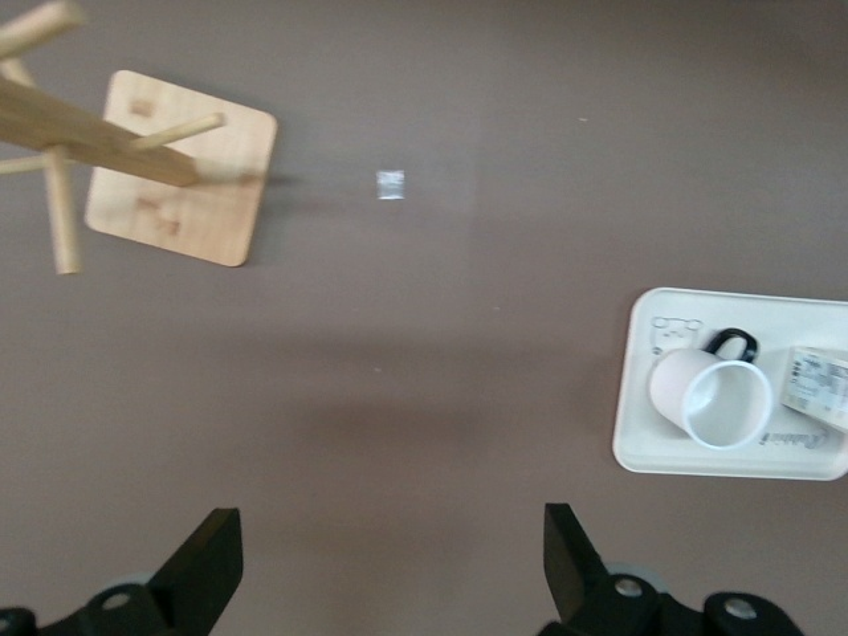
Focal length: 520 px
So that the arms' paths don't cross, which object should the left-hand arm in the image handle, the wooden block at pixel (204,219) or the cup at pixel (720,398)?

the wooden block

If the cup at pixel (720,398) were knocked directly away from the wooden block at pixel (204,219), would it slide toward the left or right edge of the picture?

right

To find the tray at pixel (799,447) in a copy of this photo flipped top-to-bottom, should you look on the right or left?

right

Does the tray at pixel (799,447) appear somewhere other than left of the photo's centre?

yes

